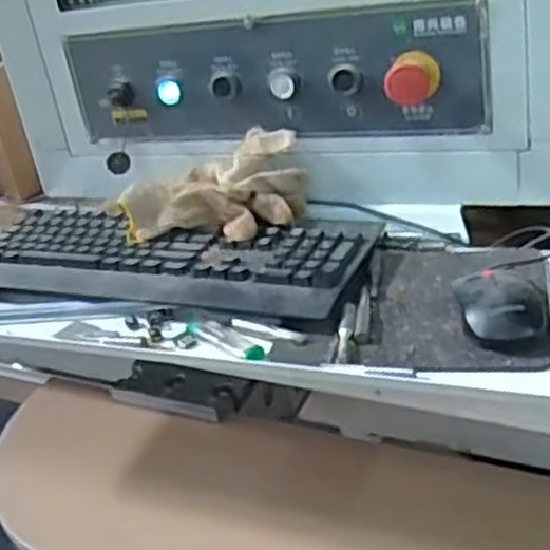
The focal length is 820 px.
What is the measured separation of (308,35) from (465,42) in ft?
0.474

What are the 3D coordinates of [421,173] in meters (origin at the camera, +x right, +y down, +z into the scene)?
(0.141, -0.098, 0.796)

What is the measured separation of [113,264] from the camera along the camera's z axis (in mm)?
800

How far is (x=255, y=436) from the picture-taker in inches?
34.31

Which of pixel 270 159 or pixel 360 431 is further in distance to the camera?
pixel 360 431

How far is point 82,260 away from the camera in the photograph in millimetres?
814

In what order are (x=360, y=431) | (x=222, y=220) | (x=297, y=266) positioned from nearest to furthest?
1. (x=297, y=266)
2. (x=222, y=220)
3. (x=360, y=431)

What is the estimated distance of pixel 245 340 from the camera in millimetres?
691

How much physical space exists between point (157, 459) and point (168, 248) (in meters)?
0.225

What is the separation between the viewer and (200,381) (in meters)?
0.947

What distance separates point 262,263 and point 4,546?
383 mm

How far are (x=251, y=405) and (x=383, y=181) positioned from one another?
0.355 metres

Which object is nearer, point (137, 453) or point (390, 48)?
point (390, 48)

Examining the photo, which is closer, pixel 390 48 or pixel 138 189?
pixel 390 48

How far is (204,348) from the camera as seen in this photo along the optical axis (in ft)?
2.303

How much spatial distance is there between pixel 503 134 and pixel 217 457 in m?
0.424

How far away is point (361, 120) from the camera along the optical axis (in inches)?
31.15

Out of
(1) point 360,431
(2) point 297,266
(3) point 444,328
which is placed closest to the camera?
(3) point 444,328

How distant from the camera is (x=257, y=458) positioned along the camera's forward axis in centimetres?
84.6

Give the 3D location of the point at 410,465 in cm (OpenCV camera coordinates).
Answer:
(13.5, 19.1, 83.5)

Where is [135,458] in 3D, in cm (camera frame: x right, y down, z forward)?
(-14.7, 19.3, 86.0)

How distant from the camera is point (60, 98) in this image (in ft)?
2.983

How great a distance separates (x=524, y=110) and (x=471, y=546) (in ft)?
1.276
